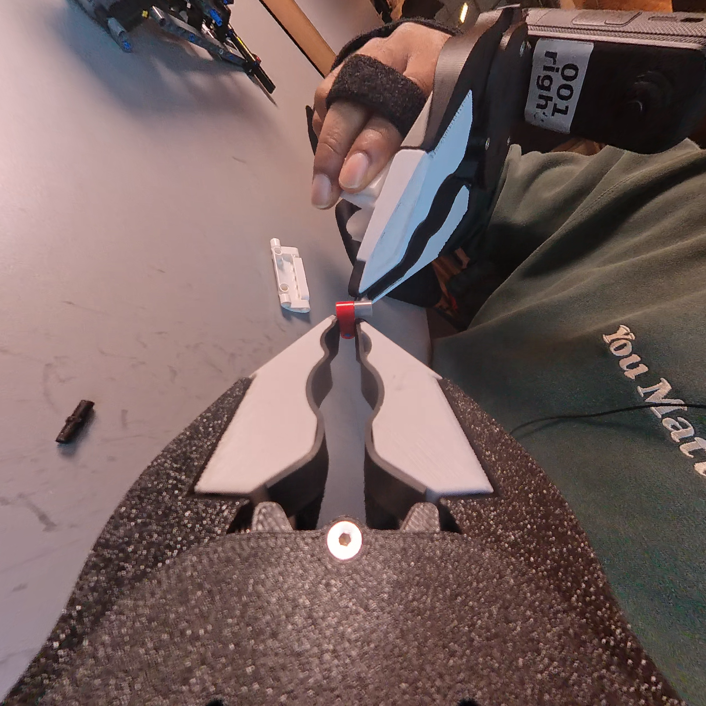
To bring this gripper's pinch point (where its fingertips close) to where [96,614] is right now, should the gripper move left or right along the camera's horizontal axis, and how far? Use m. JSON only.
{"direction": "left", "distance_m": 0.040}

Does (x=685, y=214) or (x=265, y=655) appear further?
(x=685, y=214)

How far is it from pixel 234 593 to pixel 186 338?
13.8cm

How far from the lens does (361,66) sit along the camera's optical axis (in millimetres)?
129

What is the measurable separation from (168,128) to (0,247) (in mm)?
144

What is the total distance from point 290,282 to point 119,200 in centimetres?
10.7

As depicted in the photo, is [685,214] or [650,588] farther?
[685,214]

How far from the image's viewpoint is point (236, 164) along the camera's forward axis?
0.792 feet

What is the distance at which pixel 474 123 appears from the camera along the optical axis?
5.83 inches

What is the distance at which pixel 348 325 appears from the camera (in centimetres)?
13.7

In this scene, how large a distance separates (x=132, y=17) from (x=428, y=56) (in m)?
0.209

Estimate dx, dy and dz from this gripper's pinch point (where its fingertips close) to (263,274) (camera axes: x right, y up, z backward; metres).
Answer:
(-0.065, 0.042, -0.061)

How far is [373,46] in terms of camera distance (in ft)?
0.482

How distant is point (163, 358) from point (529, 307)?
0.294m

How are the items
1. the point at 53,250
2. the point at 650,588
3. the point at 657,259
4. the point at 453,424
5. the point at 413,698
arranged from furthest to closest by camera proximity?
1. the point at 657,259
2. the point at 650,588
3. the point at 53,250
4. the point at 453,424
5. the point at 413,698

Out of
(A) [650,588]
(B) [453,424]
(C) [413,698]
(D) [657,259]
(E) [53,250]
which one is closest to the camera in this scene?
(C) [413,698]

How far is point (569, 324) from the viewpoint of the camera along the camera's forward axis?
0.821ft

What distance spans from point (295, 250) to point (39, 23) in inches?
7.17

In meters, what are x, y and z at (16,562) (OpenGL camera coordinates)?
(-0.103, -0.064, -0.091)

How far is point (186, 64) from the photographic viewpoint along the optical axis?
247 millimetres

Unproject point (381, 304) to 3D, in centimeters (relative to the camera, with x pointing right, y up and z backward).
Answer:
(3.1, 5.3, -32.0)

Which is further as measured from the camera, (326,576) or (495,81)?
(495,81)

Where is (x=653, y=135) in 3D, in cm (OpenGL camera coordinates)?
(14.1, 10.2, -13.9)

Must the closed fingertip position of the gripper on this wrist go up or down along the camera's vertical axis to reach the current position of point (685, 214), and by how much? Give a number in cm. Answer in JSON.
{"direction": "up", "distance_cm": 9.5}

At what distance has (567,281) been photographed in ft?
0.908

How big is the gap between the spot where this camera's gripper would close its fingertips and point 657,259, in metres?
0.252

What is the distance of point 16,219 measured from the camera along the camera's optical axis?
125 mm
